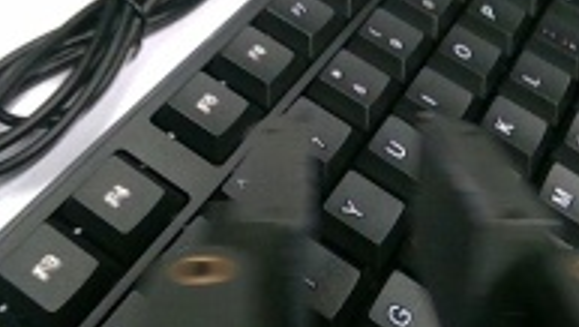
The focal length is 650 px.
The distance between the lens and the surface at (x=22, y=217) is 5.1 inches.
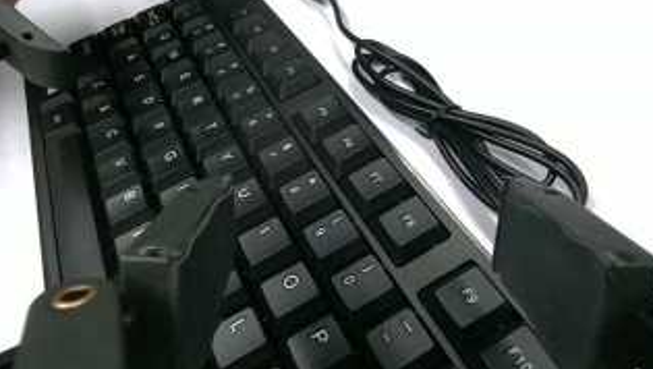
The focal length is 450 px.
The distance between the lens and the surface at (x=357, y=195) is 5.8 inches.
